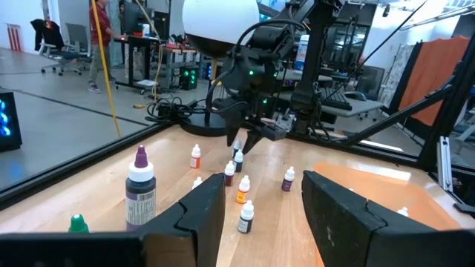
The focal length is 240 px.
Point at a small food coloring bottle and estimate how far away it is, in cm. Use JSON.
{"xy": [289, 177], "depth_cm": 45.4}
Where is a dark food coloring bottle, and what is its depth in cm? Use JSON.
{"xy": [230, 167], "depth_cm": 43.7}
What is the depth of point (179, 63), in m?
4.549
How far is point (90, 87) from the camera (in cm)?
421.1
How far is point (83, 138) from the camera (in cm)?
244.7
